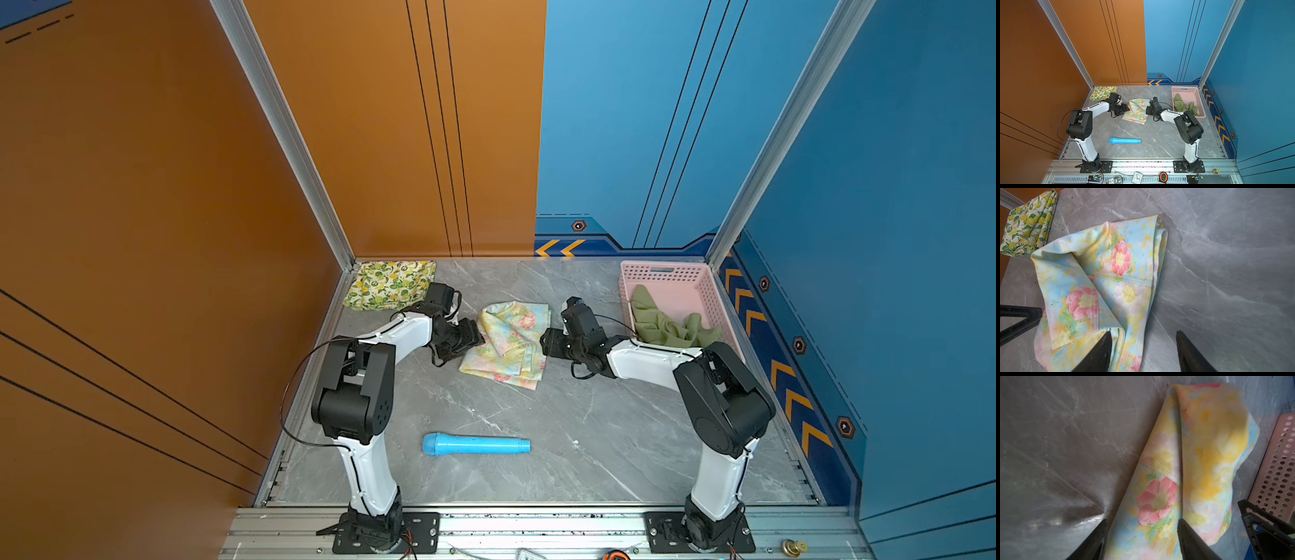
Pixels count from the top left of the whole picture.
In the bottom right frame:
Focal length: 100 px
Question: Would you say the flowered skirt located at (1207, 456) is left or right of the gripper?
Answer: Pretty sure it's right.

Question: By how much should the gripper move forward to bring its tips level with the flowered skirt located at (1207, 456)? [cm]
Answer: About 1.4 centimetres, forward only.

